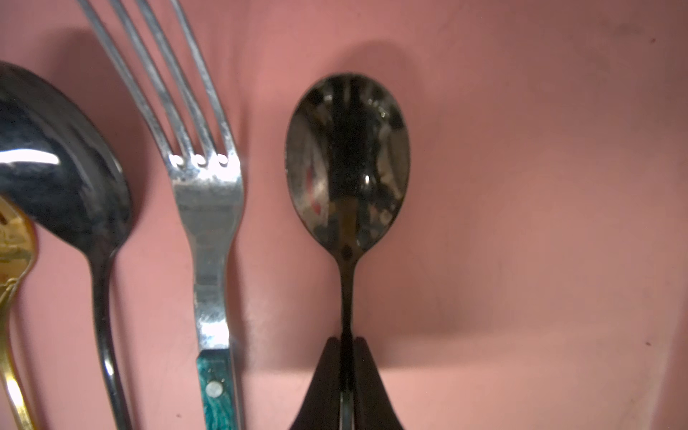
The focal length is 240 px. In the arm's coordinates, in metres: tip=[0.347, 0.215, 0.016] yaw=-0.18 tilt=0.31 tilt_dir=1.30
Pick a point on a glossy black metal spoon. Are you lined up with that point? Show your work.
Glossy black metal spoon: at (61, 171)
Going straight down, the gripper lands at: (345, 343)
Offset right in the picture ≈ -0.081 m
Offset up in the picture ≈ 0.065 m
Picture right, in the arm's axes = (cos(yaw), sin(yaw)) = (cos(-0.18), sin(-0.18)) = (0.984, -0.179)
Picture up, in the arm's axes = (-sin(yaw), cos(yaw)) = (0.179, 0.984)
Move = offset right * picture right + offset up * picture up = -0.081 * (0.984, -0.179) + 0.065 * (0.179, 0.984) = (-0.068, 0.078) m
New position = tip + move = (0.347, 0.215) + (-0.068, 0.078) = (0.279, 0.293) m
Length of the move = sqrt((-0.068)^2 + 0.078^2) = 0.103 m
Lined up (within 0.02 m)? 0.103 >= 0.02, so no
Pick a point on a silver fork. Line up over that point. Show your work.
Silver fork: at (204, 175)
Going straight down, the gripper lands at: (345, 343)
Offset right in the picture ≈ -0.049 m
Offset up in the picture ≈ 0.063 m
Picture right, in the arm's axes = (cos(yaw), sin(yaw)) = (cos(-0.18), sin(-0.18)) = (0.984, -0.179)
Picture up, in the arm's axes = (-sin(yaw), cos(yaw)) = (0.179, 0.984)
Move = offset right * picture right + offset up * picture up = -0.049 * (0.984, -0.179) + 0.063 * (0.179, 0.984) = (-0.037, 0.071) m
New position = tip + move = (0.347, 0.215) + (-0.037, 0.071) = (0.310, 0.286) m
Length of the move = sqrt((-0.037)^2 + 0.071^2) = 0.080 m
Lined up already (within 0.02 m)? 0.080 >= 0.02, so no
